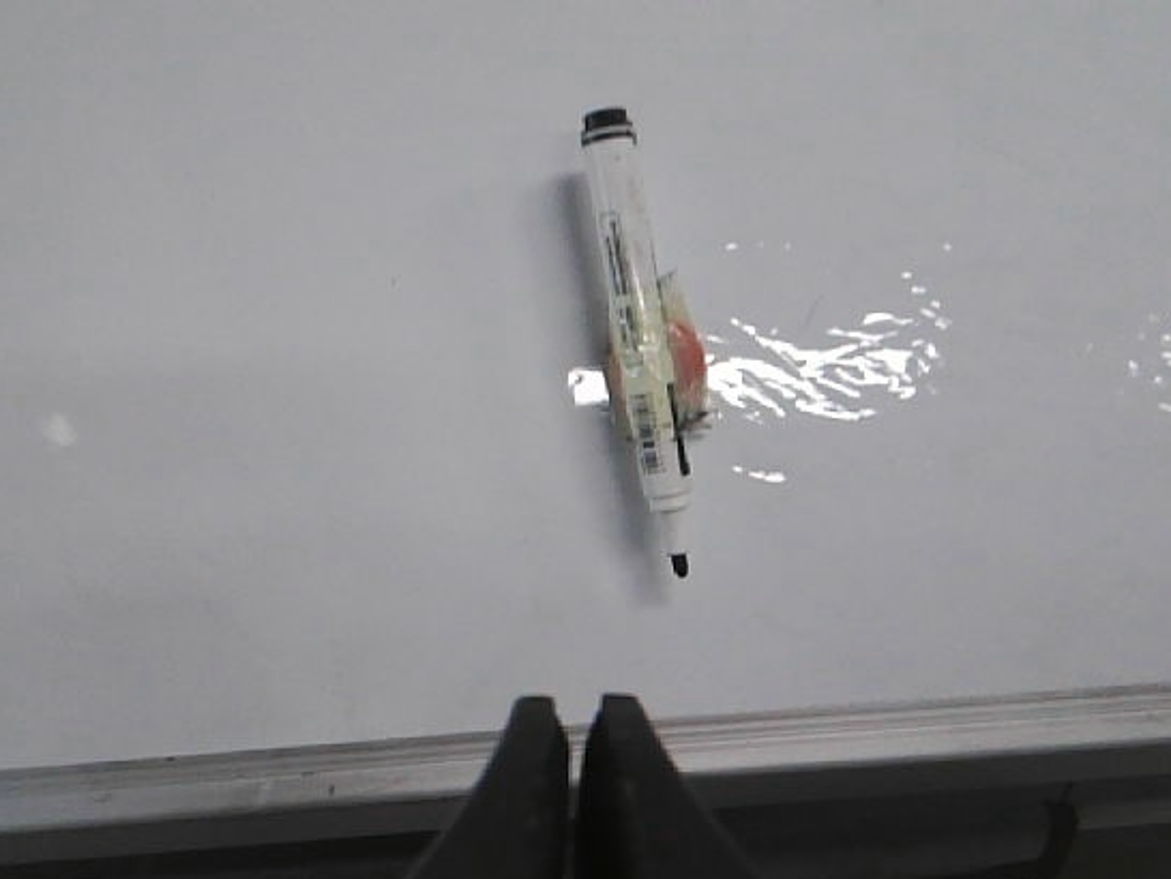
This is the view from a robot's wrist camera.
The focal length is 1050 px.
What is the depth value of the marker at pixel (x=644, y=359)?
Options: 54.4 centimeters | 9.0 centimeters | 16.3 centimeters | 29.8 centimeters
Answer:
29.8 centimeters
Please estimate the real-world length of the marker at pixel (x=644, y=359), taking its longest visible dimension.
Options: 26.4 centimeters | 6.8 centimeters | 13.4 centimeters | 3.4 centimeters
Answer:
13.4 centimeters
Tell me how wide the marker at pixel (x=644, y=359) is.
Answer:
1.6 centimeters.
